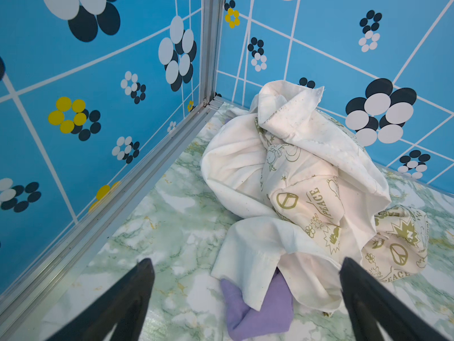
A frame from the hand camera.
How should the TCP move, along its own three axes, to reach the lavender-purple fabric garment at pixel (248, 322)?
0.4 cm to the right; 17.8 cm down; 5.9 cm forward
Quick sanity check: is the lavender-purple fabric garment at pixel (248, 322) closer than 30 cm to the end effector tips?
Yes
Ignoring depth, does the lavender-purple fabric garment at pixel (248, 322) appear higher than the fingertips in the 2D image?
No
